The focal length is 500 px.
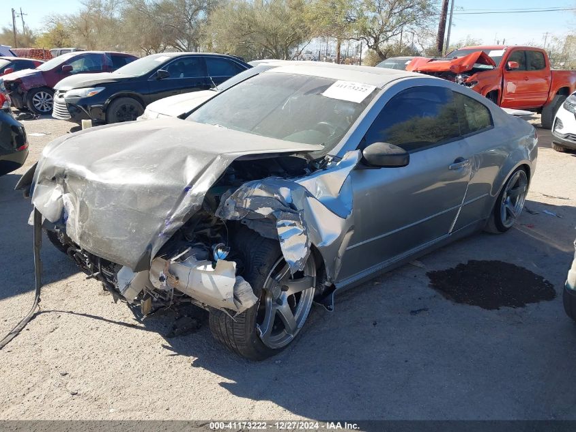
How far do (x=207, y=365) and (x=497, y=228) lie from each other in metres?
3.66

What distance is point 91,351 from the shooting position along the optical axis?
10.2 feet

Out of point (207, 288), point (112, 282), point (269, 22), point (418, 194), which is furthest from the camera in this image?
point (269, 22)

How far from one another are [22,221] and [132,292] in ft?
10.1

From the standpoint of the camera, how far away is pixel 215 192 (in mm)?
3023

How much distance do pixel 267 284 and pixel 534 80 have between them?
38.9 ft

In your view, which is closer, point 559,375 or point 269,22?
point 559,375

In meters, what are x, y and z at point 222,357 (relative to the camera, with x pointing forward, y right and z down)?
(3.12, -0.42, 0.89)

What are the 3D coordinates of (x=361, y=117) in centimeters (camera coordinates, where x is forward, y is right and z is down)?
(356, 53, -71)

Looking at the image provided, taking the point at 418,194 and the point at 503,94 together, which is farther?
the point at 503,94

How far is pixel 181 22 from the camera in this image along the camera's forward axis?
37901 millimetres

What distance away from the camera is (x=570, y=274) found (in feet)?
10.8

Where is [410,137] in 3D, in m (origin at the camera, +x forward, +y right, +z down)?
(3.88, 0.96, -0.61)

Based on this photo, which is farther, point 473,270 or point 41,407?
point 473,270

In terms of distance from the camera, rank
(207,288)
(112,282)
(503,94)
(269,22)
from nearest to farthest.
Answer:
(207,288) < (112,282) < (503,94) < (269,22)

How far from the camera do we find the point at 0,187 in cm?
638

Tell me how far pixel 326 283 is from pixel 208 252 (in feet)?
3.01

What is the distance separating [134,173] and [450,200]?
2.66m

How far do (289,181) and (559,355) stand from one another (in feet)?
7.24

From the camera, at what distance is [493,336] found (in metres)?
3.55

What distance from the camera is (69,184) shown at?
3023 mm

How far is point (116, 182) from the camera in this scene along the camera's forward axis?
2.84 meters

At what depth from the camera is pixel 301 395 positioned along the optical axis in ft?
9.26
